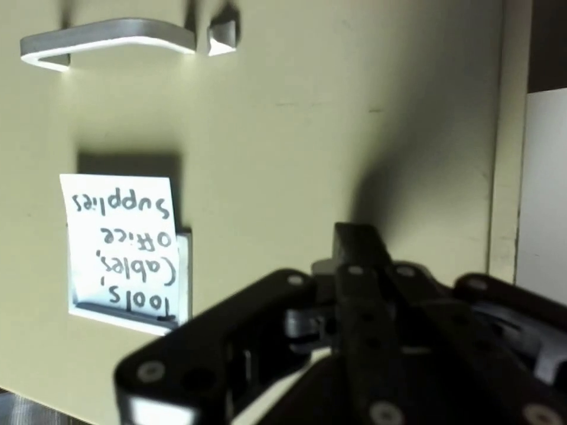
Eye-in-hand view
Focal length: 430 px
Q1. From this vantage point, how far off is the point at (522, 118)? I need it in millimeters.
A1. The depth is 178 millimeters.

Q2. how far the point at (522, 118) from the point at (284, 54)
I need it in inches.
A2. My estimate is 5 inches.

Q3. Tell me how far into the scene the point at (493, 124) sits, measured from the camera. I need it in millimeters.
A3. It's about 181 millimeters away.

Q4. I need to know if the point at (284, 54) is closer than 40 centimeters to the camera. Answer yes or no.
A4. Yes.

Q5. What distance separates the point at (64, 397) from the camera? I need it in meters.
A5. About 0.35 meters.

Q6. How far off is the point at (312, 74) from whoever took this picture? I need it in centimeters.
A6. 22 centimeters, roughly.

